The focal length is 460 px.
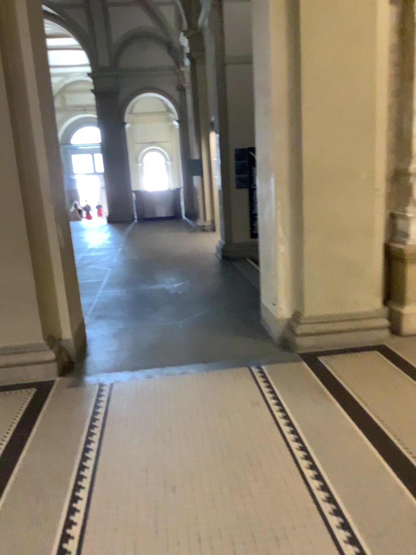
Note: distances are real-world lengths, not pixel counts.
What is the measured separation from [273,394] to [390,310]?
152 cm

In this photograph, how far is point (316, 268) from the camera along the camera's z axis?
3645 mm

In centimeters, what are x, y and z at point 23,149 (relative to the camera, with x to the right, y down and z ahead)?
(-130, -86, 325)

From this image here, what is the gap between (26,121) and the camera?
322cm

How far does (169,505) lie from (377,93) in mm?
3193

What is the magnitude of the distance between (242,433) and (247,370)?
34.3 inches

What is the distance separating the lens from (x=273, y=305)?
4051mm

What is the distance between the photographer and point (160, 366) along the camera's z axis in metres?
3.67

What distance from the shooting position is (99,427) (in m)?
2.81

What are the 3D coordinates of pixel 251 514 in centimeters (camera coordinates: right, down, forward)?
(20, 107, 202)

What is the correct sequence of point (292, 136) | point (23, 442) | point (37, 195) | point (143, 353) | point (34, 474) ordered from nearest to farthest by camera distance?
point (34, 474)
point (23, 442)
point (37, 195)
point (292, 136)
point (143, 353)

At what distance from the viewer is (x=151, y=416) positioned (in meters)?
2.89

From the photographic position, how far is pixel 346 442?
8.14ft

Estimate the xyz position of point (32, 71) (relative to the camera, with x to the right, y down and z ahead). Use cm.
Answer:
(-124, -142, 326)

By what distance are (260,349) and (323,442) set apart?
4.85 ft

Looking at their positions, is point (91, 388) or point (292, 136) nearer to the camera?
point (91, 388)

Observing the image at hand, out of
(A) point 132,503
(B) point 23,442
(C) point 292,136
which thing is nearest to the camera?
(A) point 132,503

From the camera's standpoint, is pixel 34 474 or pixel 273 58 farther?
pixel 273 58

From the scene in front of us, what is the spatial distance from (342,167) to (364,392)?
1667 mm

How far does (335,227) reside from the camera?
3598 mm

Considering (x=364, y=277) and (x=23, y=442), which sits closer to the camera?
(x=23, y=442)

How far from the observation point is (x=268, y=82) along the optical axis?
3.54 meters

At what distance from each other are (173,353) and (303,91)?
7.67 feet
